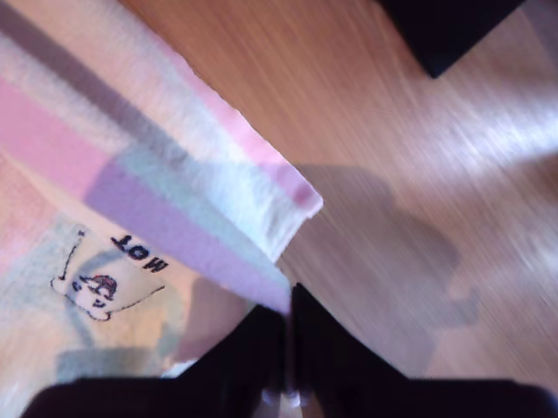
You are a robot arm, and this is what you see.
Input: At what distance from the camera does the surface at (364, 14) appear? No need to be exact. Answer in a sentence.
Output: Its depth is about 21 cm.
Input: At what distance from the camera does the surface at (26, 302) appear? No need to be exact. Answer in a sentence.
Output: Its depth is about 15 cm.
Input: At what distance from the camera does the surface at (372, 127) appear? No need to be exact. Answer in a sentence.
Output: Its depth is about 21 cm.
